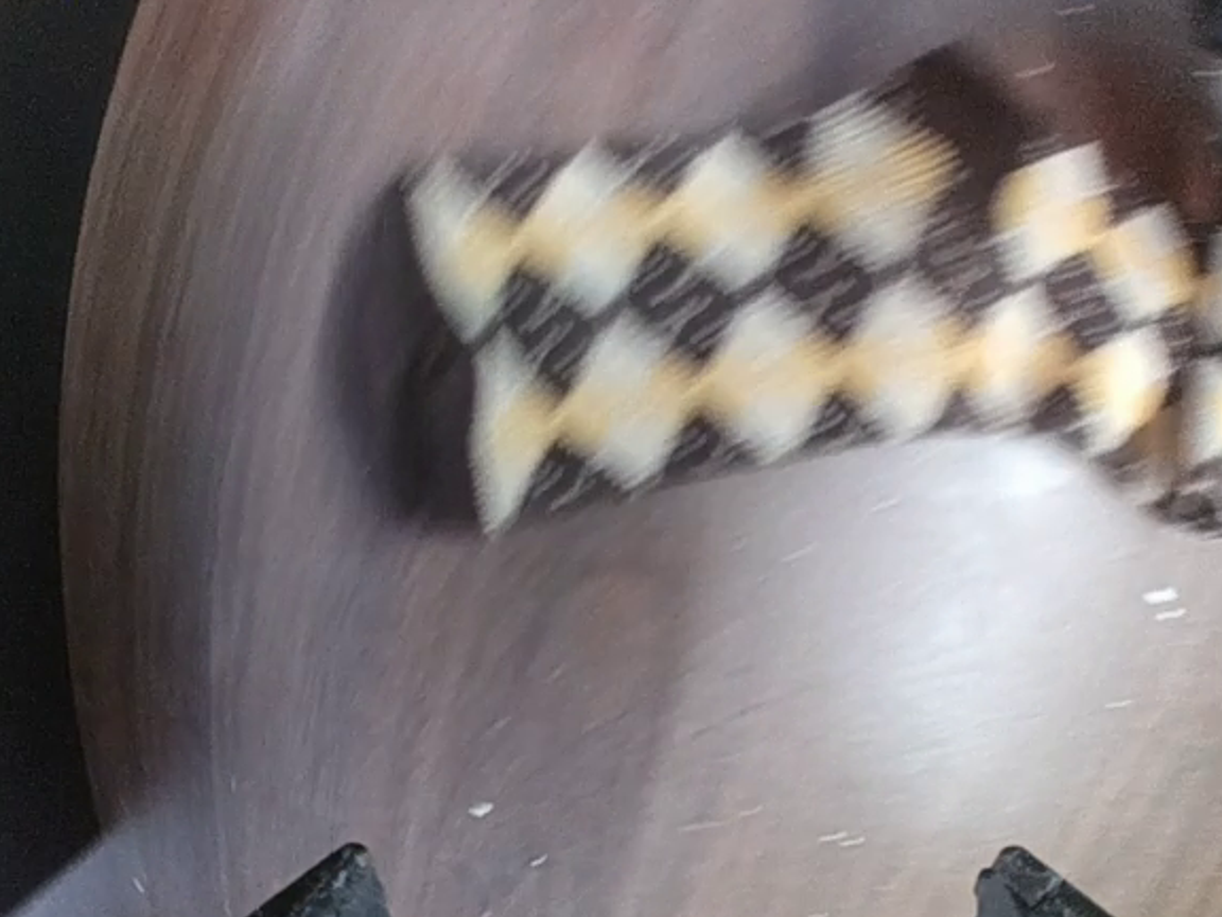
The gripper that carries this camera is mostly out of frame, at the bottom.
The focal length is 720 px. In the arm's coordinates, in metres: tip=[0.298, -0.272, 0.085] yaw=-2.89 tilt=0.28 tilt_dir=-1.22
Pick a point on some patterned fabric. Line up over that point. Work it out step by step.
Patterned fabric: at (889, 268)
Going straight down, the gripper lands at: (690, 701)
Gap right in the picture: about 0.045 m
Gap up in the picture: about 0.104 m
Picture right, in the arm's axes = (cos(yaw), sin(yaw)) = (cos(-2.89), sin(-2.89)) = (-0.969, -0.249)
Picture up, in the arm's axes = (-sin(yaw), cos(yaw)) = (0.249, -0.969)
Move = gap right * picture right + gap up * picture up = 0.045 * (-0.969, -0.249) + 0.104 * (0.249, -0.969) = (-0.018, -0.112) m
New position = tip + move = (0.298, -0.272) + (-0.018, -0.112) = (0.280, -0.384) m
Length of the move = sqrt((-0.018)^2 + (-0.112)^2) = 0.113 m
Lined up before the move (within 0.02 m)? 0.113 >= 0.02, so no
